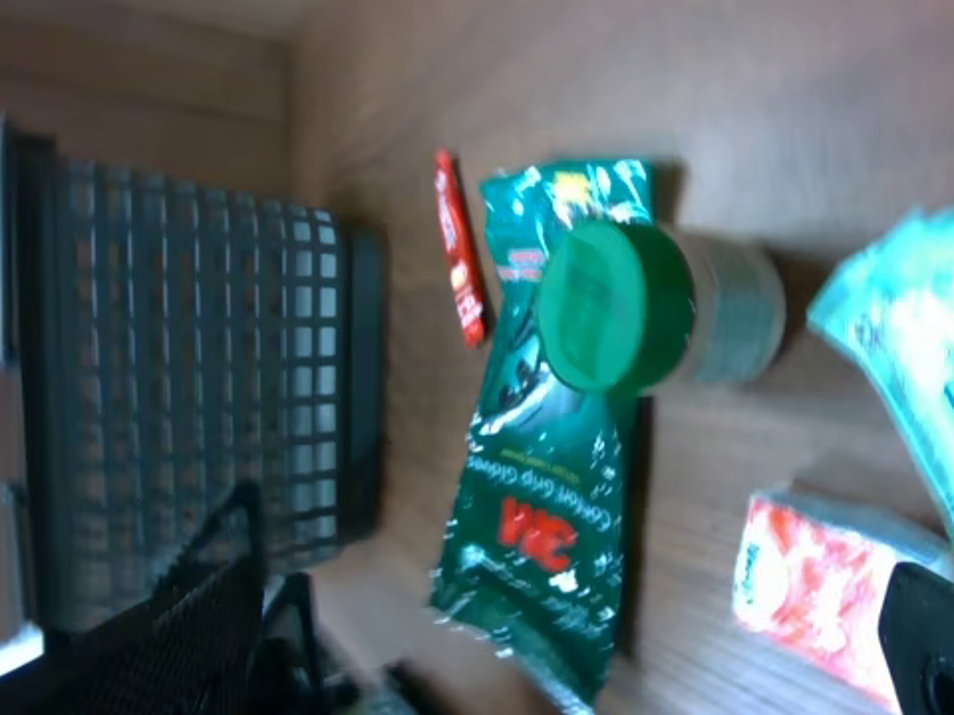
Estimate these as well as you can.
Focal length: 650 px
Query: Across, is the green-lidded jar seen at [660, 298] bigger than 2 cm?
Result: yes
Query: How much length does the green-lidded jar seen at [660, 298] have? In centimetres, please. Reply in plain English.
Result: In the real world, the longest dimension of the green-lidded jar seen at [660, 298] is about 9.8 cm.
Query: how far away is the green-lidded jar seen at [660, 298] from the camera in this shot
In centimetres, please. Reply in plain English.
Result: Along the camera's viewing axis, the green-lidded jar seen at [660, 298] is 21.6 cm out.
Query: Measure the straight-line distance from the packet seen at [527, 576] to the green lid seen at [615, 288]. In centimetres, please. Reply in plain English.
Result: The distance of the packet seen at [527, 576] from the green lid seen at [615, 288] is about 22.3 cm.
